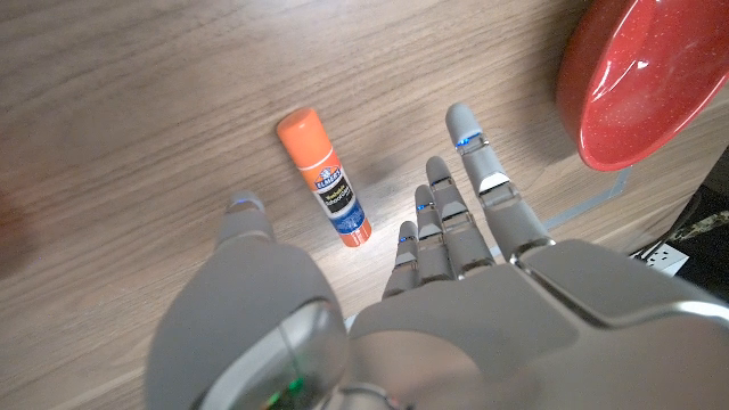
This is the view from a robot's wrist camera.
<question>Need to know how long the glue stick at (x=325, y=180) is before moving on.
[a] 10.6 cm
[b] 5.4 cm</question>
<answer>a</answer>
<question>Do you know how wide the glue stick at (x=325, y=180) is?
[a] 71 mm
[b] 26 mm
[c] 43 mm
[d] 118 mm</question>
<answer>b</answer>
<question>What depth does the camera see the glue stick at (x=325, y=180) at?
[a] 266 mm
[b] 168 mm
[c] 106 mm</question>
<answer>b</answer>
